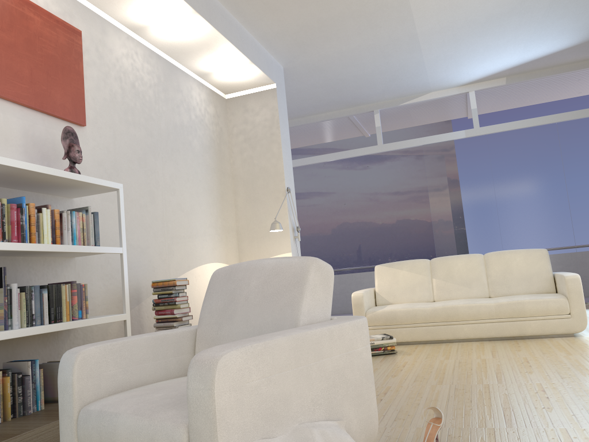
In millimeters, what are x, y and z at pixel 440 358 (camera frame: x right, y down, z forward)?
(1211, 1135, 4220)

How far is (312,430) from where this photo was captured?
5.33 feet

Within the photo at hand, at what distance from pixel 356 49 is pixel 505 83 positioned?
2911 mm

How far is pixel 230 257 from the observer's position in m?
6.23

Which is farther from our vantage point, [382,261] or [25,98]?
[382,261]

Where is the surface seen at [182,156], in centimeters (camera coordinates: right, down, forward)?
(-120, -69, 544)

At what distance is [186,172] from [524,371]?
12.2 feet

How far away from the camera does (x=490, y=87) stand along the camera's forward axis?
8.05m

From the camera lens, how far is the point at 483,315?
193 inches

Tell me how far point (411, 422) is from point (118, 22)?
4158mm

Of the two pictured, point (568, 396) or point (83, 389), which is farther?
point (568, 396)

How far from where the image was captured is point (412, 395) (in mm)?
3077

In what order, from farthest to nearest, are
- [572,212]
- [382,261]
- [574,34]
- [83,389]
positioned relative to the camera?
1. [382,261]
2. [572,212]
3. [574,34]
4. [83,389]

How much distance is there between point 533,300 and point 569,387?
2.00 meters

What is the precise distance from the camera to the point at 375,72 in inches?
287

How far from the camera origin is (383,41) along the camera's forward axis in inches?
250

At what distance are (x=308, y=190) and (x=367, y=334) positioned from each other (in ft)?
37.5

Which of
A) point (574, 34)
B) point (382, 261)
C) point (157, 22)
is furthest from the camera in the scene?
point (382, 261)

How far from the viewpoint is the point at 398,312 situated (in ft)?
17.0

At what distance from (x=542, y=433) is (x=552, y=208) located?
6229mm

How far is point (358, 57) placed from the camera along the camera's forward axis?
675 centimetres

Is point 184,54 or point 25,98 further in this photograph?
point 184,54

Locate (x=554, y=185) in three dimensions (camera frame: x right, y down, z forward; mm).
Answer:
(3906, -541, 7671)
